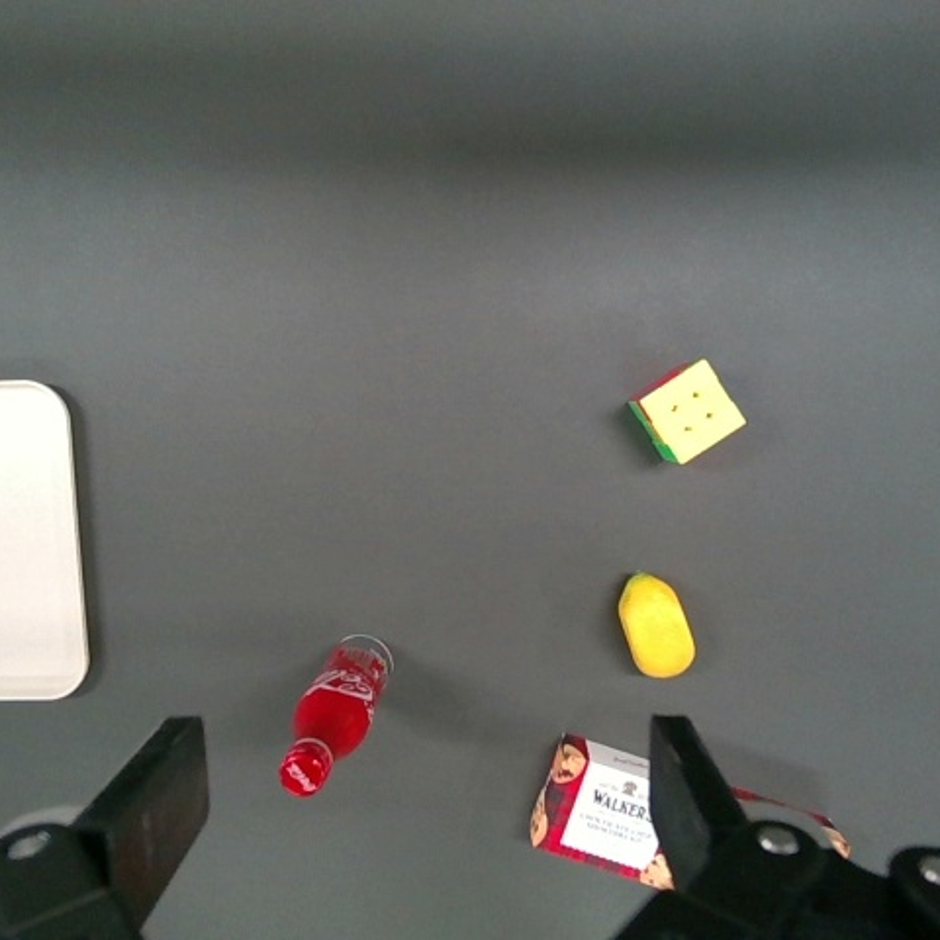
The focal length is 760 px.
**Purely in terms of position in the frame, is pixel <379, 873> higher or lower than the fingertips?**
lower

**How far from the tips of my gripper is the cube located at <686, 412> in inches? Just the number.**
17.2

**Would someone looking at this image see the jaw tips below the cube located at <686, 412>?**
yes

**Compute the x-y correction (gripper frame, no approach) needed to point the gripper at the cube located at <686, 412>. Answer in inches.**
right: 6.5 and up: 1.8

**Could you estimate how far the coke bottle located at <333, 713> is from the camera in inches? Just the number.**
19.7

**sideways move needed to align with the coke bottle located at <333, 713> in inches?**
left: 3.2

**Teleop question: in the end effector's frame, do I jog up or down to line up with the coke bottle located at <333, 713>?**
down

